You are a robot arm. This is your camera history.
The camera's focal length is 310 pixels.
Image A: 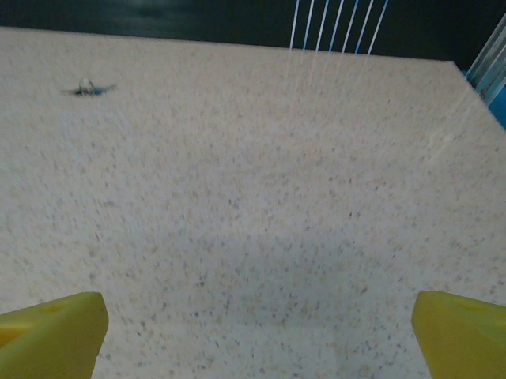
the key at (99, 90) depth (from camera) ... 342 mm
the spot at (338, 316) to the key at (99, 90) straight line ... 331 mm
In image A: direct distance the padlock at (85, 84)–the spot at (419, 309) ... 380 mm
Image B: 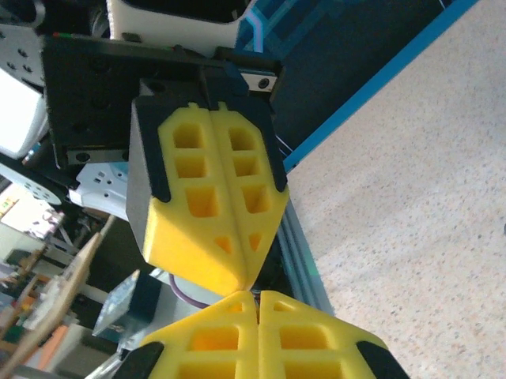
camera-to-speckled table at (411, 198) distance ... 421 mm
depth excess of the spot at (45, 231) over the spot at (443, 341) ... 2791 mm
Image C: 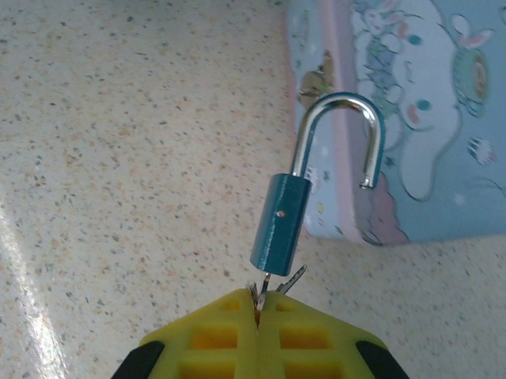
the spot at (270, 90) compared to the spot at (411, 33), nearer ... The spot at (411, 33)
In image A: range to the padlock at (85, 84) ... 343 mm
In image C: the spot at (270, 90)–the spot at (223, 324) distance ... 179 mm
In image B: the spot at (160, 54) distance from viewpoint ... 114 mm
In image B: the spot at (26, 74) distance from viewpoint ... 204 mm
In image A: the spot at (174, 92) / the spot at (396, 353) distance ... 321 mm
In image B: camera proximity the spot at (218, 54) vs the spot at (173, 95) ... The spot at (173, 95)
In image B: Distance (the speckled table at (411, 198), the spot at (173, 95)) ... 398 mm
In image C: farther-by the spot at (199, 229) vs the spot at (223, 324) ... 124 mm
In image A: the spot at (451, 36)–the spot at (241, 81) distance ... 296 mm
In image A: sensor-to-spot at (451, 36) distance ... 414 mm
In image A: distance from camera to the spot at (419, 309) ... 91 mm
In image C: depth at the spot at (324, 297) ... 208 mm
